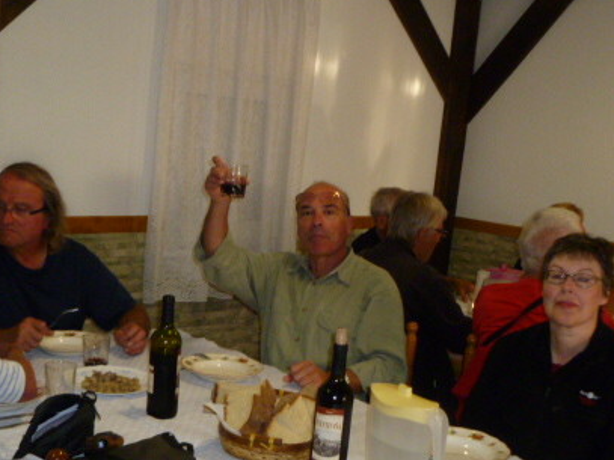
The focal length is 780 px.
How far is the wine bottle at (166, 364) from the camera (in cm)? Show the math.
Edge pixels: (168, 294), (160, 419)
Actual span ≈ 31.0 cm
Span in the image = sqrt((168 - 160)^2 + (419 - 294)^2) = 125 px
Distance from the camera = focal length * actual span / span in the image = 780 * 31.0 / 125 = 193.4 cm
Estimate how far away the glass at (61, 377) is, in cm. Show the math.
Edge pixels: (59, 359), (59, 394)
Actual span ≈ 8.7 cm
Span in the image = 394 - 359 = 35 px
Distance from the camera = focal length * actual span / span in the image = 780 * 8.7 / 35 = 193.9 cm
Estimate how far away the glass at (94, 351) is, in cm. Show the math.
Edge pixels: (95, 331), (95, 366)
Actual span ≈ 10.2 cm
Span in the image = 366 - 331 = 35 px
Distance from the camera = focal length * actual span / span in the image = 780 * 10.2 / 35 = 227.3 cm
